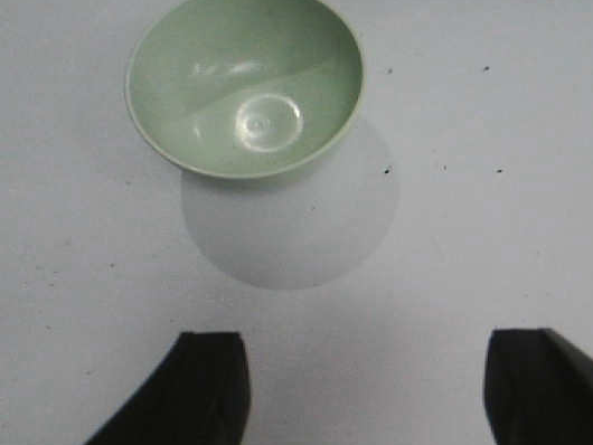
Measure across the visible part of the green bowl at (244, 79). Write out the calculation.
Physical size ≈ 13.5 cm
Edges: (126, 98), (361, 65)
Size in the image = sqrt((361 - 126)^2 + (98 - 65)^2) = 237 px
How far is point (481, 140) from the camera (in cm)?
36.4
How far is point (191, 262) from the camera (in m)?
0.329
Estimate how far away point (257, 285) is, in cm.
32.4
